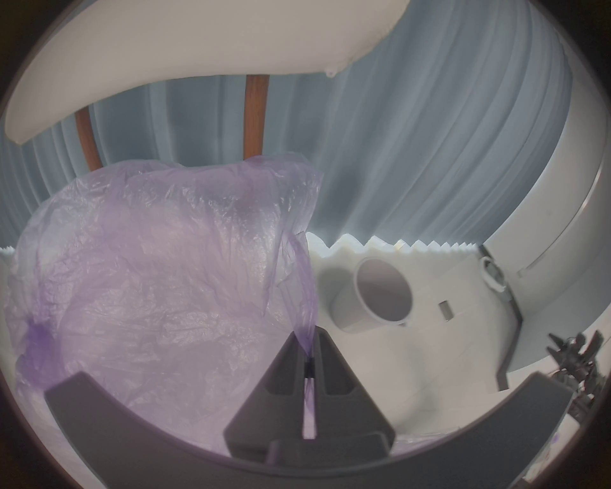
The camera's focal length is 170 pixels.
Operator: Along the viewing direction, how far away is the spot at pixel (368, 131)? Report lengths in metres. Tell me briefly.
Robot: The spot at pixel (368, 131) sits about 0.427 metres away.
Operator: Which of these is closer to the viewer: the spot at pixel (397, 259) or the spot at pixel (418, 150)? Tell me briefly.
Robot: Closer: the spot at pixel (418, 150)
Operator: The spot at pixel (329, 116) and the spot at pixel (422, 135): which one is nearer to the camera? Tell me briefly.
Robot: That would be the spot at pixel (329, 116).
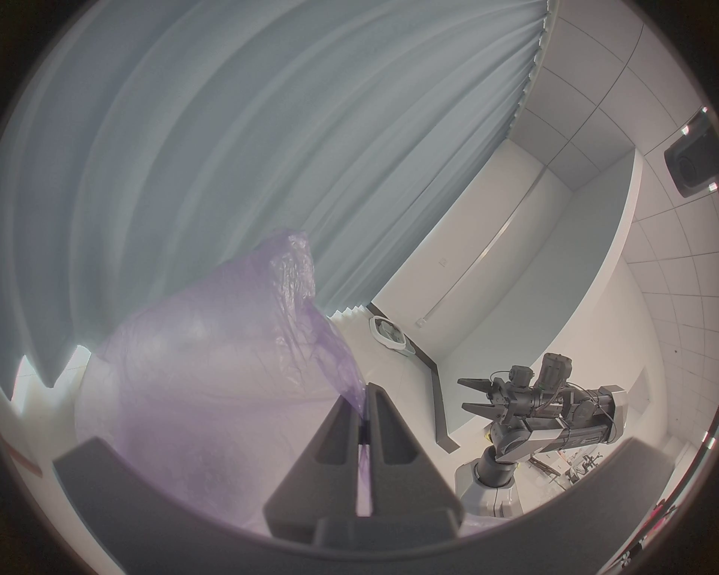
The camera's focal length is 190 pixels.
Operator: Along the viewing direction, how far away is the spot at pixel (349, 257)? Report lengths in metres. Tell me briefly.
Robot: The spot at pixel (349, 257) sits about 0.938 metres away.
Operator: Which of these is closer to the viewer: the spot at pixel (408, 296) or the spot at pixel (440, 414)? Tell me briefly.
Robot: Closer: the spot at pixel (440, 414)
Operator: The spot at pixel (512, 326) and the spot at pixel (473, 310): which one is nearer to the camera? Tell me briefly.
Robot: That would be the spot at pixel (512, 326).
